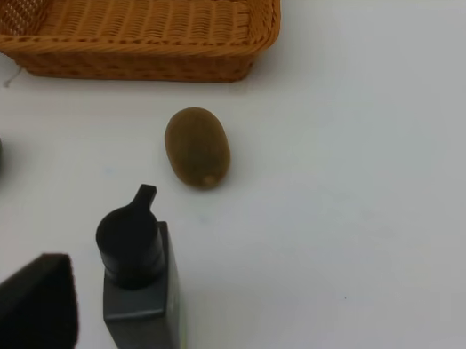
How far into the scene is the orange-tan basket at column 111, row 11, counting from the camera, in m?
0.652 meters
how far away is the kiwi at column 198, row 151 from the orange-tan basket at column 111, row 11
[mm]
296 millimeters
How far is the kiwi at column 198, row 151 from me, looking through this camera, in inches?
17.4 inches
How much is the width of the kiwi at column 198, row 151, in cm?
5.2 centimeters
